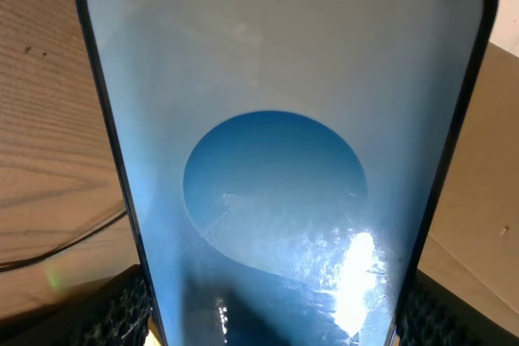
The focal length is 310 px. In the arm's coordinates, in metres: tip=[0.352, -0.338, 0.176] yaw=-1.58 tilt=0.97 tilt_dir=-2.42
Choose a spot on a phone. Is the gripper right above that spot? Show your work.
Phone: at (285, 102)
Going straight down, the gripper lands at: (274, 283)
Error right in the picture ~ 0.024 m
Error up in the picture ~ 0.047 m
Picture right, in the arm's axes = (cos(yaw), sin(yaw)) = (cos(-1.58), sin(-1.58)) = (-0.009, -1.000)
Picture up, in the arm's axes = (-sin(yaw), cos(yaw)) = (1.000, -0.009)
Move = error right * picture right + error up * picture up = 0.024 * (-0.009, -1.000) + 0.047 * (1.000, -0.009) = (0.047, -0.024) m
New position = tip + move = (0.352, -0.338) + (0.047, -0.024) = (0.399, -0.362) m
Length of the move = sqrt(0.047**2 + (-0.024)**2) = 0.053 m
Lined up (within 0.02 m)? 0.053 >= 0.02, so no
